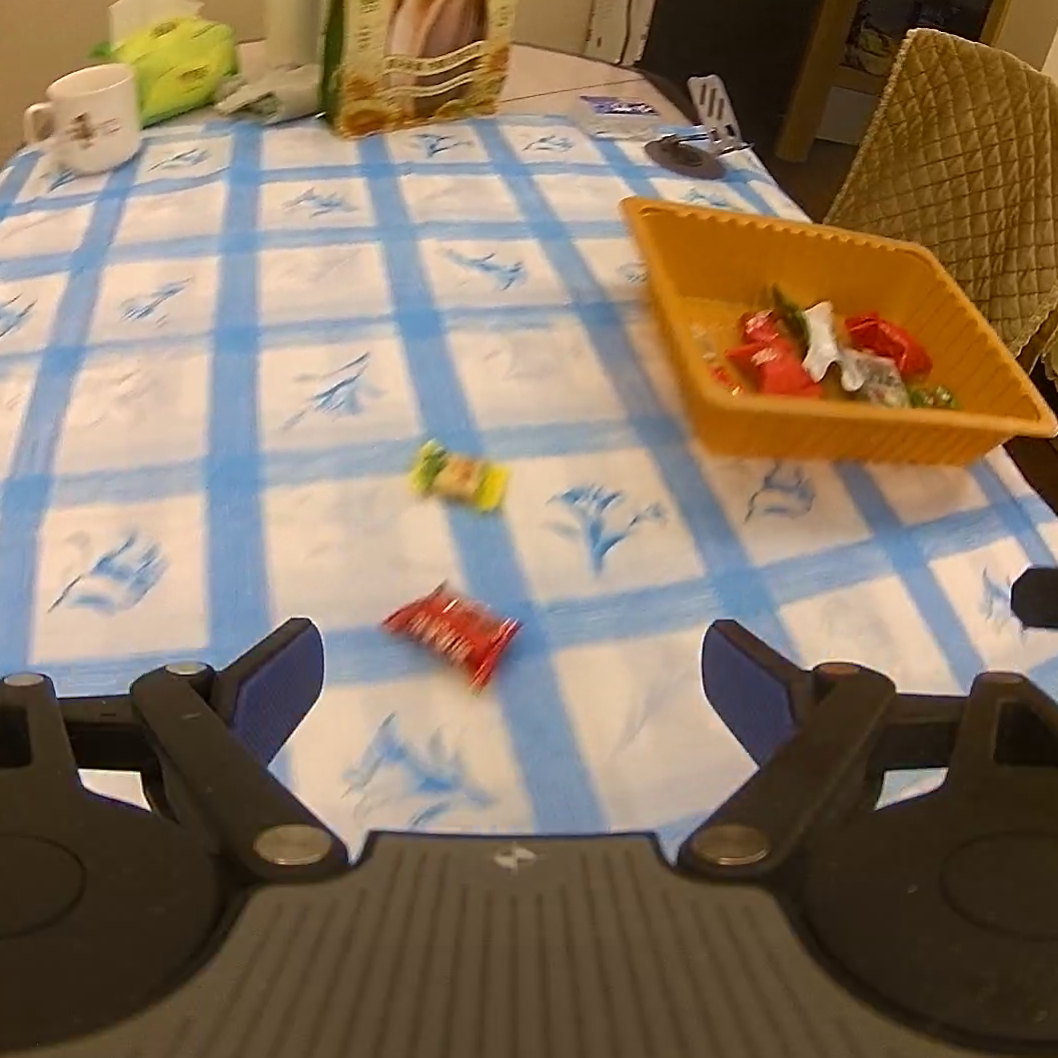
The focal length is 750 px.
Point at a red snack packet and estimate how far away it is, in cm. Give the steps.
Location: (445, 622)
Edge pixels: (416, 600), (498, 658)
Span in pixels = sqrt((498 - 416)^2 + (658 - 600)^2) = 100 px
Actual span: about 4.4 cm
Distance = focal length * actual span / span in pixels = 750 * 4.4 / 100 = 33.0 cm
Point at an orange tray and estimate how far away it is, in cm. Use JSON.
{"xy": [713, 265], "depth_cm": 52.0}
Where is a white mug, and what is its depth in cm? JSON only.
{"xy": [90, 129], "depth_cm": 53.2}
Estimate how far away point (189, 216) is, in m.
0.528
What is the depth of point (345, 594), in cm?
32.8
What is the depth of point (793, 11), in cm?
101.1
